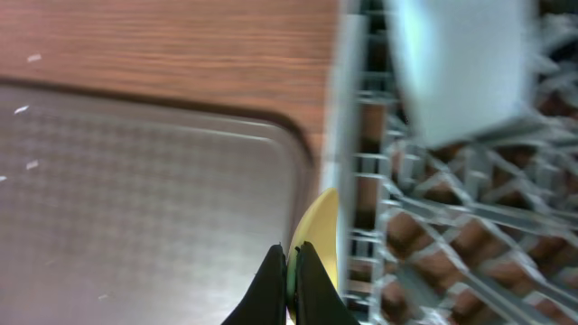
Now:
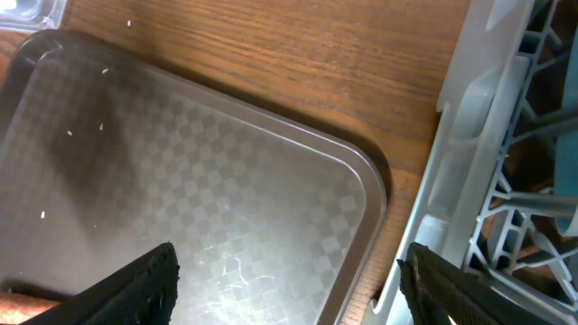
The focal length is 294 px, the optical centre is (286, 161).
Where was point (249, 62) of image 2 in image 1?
[162, 70]
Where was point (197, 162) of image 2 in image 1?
[136, 175]
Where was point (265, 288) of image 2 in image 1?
[226, 269]
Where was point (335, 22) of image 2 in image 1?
[230, 16]
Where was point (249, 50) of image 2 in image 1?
[159, 58]
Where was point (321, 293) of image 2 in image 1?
hidden
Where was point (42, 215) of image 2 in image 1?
out of view
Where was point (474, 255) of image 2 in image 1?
[387, 187]
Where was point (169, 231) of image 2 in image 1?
[126, 244]
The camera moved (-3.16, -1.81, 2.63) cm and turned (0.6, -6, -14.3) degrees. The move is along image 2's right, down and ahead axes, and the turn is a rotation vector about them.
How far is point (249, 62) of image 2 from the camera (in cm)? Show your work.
In image 1: (162, 70)
Lens distortion: small
Corrected for the turn = (162, 70) rotated by (-0.6, 6, 14.3) degrees = (221, 53)
Parallax in x = 221 - 249 = -28 px
Pixels from centre = 221 - 286 = -65 px
Depth = (focal length * move right - pixels from centre * move ahead) / parallax = (294 * (-3.16) - (-65) * 2.63) / (-28) = (-929.04 - (-170.95)) / (-28) = -758.09 / (-28) = 27.1 cm
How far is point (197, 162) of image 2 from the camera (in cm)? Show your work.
In image 1: (136, 175)
Lens distortion: small
Corrected for the turn = (136, 175) rotated by (-0.6, 6, 14.3) degrees = (173, 145)
Parallax in x = 173 - 197 = -24 px
Pixels from centre = 173 - 286 = -113 px
Depth = (focal length * move right - pixels from centre * move ahead) / parallax = (294 * (-3.16) - (-113) * 2.63) / (-24) = (-929.04 - (-297.19)) / (-24) = -631.85 / (-24) = 26.3 cm
